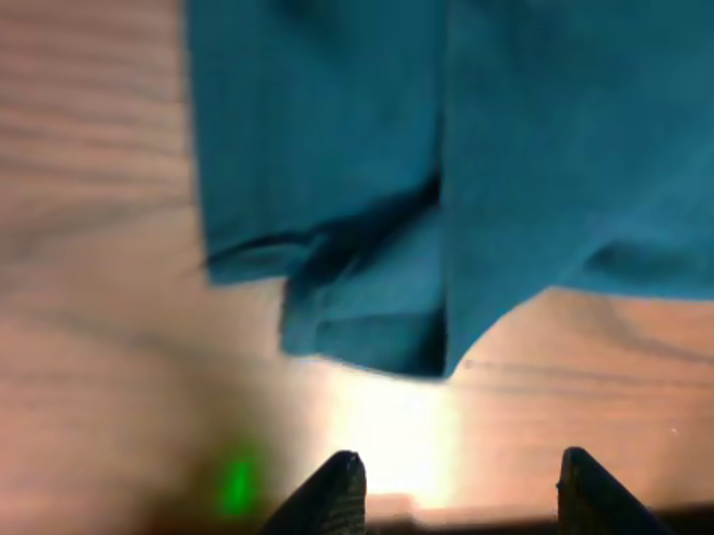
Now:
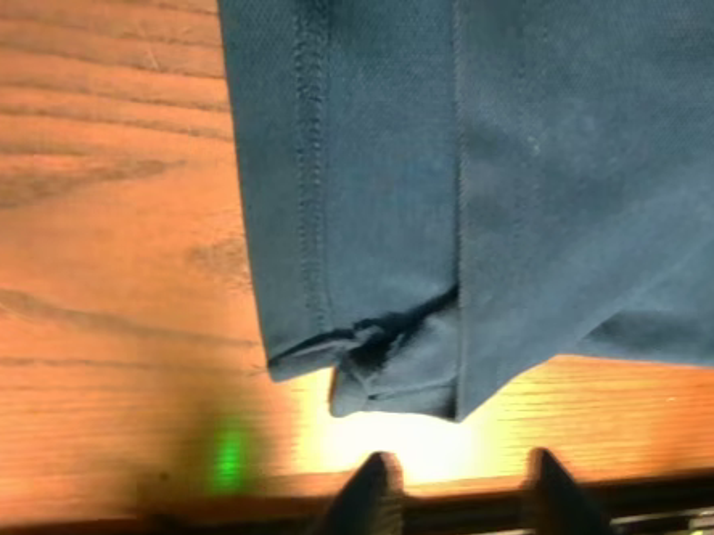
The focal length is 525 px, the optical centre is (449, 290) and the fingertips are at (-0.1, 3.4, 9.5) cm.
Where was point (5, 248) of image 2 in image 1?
[52, 269]
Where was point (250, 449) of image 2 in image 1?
[259, 472]
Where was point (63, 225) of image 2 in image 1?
[102, 250]
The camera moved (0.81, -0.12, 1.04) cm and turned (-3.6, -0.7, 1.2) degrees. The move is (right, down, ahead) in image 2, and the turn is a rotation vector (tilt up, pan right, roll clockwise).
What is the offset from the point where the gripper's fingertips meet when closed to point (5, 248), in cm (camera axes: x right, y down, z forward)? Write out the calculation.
Same point in image 1: (52, 269)
Lens distortion: small
Corrected for the turn = (52, 269) rotated by (3.6, 0.7, -1.2) degrees = (60, 244)
Parallax in x = 60 − 5 = 55 px
Pixels from centre = 60 − 449 = -389 px
Depth = (focal length × move right − pixels from centre × move ahead) ÷ parallax = (525 × 0.81 − (-389) × 1.04) ÷ 55 = (425.25 − (-404.56)) ÷ 55 = 829.81 ÷ 55 = 15.1 cm
Right of the camera ≈ -13.0 cm
Down from the camera ≈ -1.2 cm
Offset = (right, down, depth) − fingertips = (-13.0, -1.2, 15.1) − (-0.1, 3.4, 9.5) = (-12.9, -4.6, 5.6) cm
Would the fingertips close on that exact spot? no
